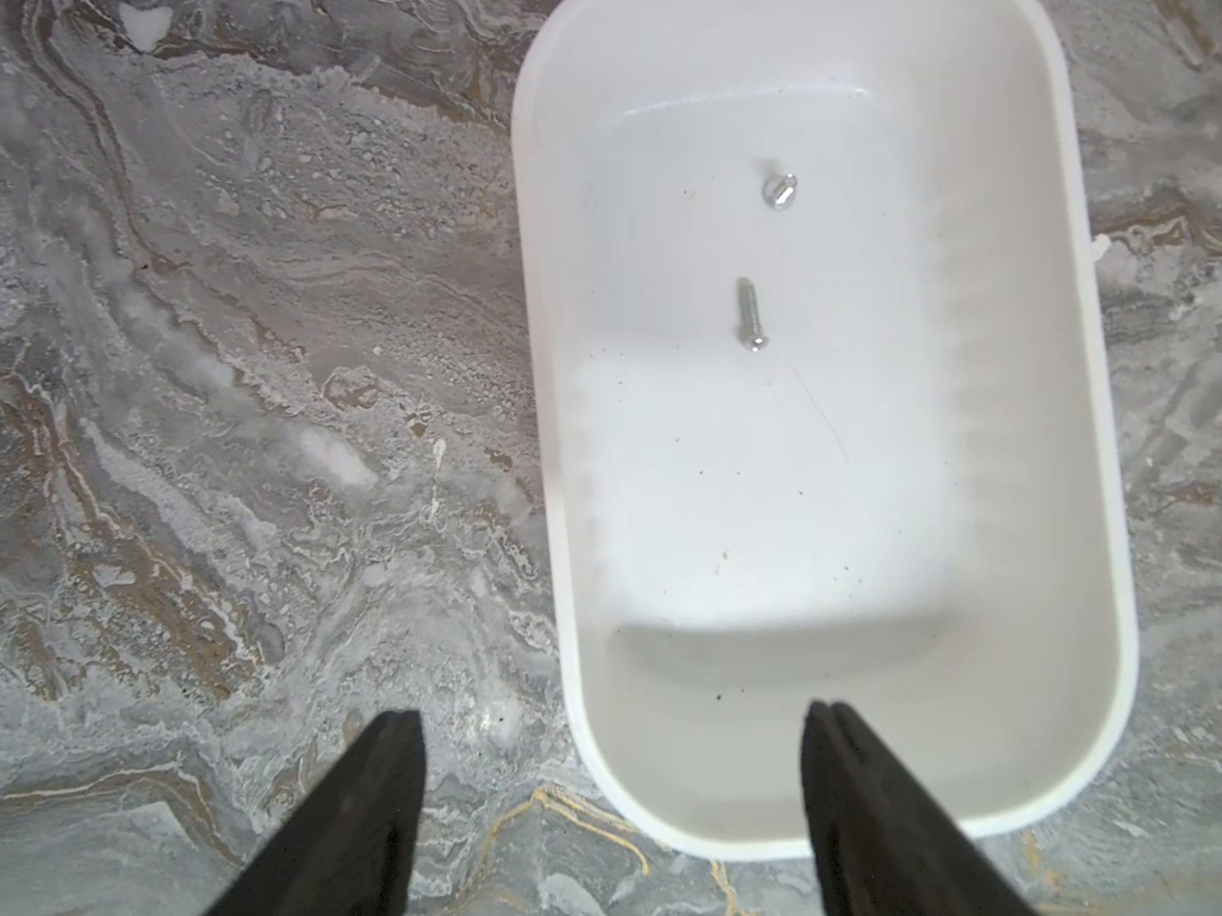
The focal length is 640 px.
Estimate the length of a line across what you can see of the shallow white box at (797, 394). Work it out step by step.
Physical span ≈ 16.0 cm
Edge pixels: (539, 422), (1104, 363)
Apparent span = √((1104 - 539)² + (422 - 363)²) = 568 px
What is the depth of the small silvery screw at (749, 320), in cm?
23.1
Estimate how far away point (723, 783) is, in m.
0.196
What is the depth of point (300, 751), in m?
0.239
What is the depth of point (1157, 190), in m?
0.244
